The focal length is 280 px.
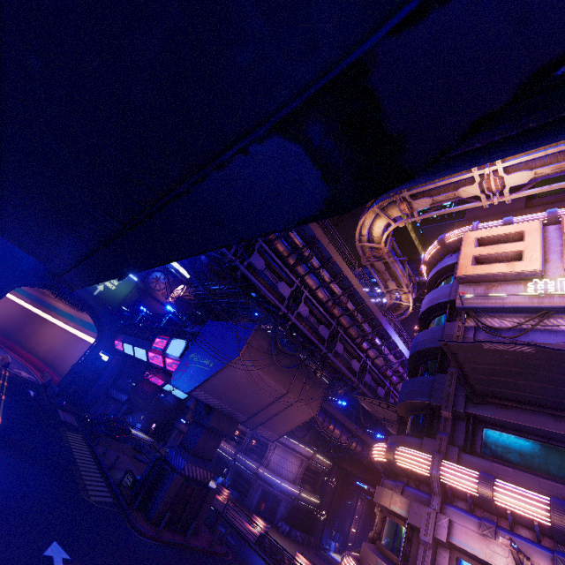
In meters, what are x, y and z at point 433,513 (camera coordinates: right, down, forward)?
(5.64, 8.59, 10.52)

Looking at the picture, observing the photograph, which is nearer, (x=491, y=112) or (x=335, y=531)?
(x=491, y=112)

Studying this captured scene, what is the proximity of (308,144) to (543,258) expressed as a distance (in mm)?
17638

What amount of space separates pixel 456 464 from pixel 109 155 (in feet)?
48.8

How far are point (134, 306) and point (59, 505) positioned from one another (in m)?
33.2

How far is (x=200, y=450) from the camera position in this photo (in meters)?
21.2

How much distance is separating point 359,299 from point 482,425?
1101 cm

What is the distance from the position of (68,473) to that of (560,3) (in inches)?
1054

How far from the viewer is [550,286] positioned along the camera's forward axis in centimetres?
1241

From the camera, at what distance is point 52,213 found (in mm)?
1243

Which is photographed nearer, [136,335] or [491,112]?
[491,112]

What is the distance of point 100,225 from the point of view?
1104 millimetres

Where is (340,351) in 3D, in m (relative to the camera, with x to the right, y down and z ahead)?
(4.49, 5.38, 21.92)

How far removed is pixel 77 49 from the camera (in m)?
0.49

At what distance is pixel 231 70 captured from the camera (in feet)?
1.30

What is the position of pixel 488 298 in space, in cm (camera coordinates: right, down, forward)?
(1001, 79, 1372)

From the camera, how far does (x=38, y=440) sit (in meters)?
21.1

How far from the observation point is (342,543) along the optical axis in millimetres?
40031

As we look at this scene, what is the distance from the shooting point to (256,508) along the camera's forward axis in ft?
113

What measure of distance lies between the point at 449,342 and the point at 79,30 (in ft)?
39.4

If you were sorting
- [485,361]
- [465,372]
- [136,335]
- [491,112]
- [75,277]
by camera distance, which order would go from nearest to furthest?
[491,112] < [75,277] < [485,361] < [465,372] < [136,335]

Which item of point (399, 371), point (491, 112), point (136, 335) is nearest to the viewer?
point (491, 112)

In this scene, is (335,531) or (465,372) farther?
(335,531)
